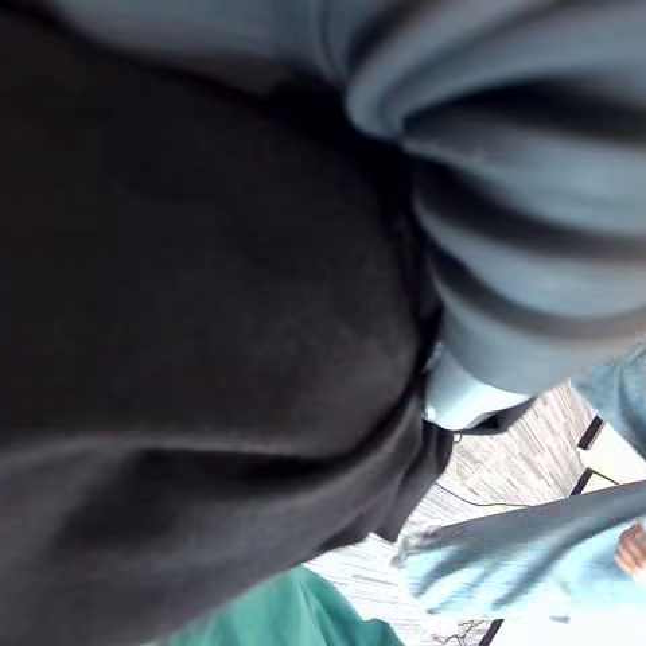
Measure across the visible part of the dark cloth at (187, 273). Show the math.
Real size ≈ 10.1 cm
Endpoints: (187, 80), (187, 621)
Apparent size = 621 - 80 = 541 px
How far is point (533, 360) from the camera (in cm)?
7.1
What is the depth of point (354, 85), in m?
0.056
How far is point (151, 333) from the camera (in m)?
0.063
